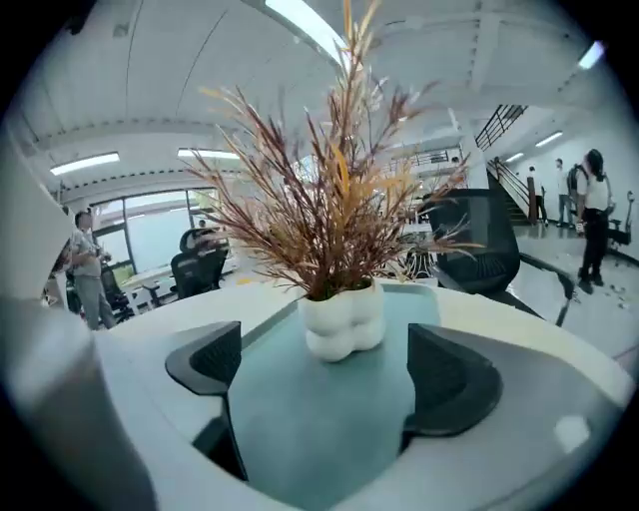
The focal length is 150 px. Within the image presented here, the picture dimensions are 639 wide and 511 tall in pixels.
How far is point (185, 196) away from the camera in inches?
117.06

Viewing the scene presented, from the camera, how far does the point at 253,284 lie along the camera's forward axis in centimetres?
44.5

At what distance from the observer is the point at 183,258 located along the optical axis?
749 millimetres

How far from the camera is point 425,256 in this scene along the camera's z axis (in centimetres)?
164.3

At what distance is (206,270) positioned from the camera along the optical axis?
3.087ft

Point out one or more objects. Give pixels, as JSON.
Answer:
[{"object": "potted flower", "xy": [342, 317]}, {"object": "tray", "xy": [300, 439]}]
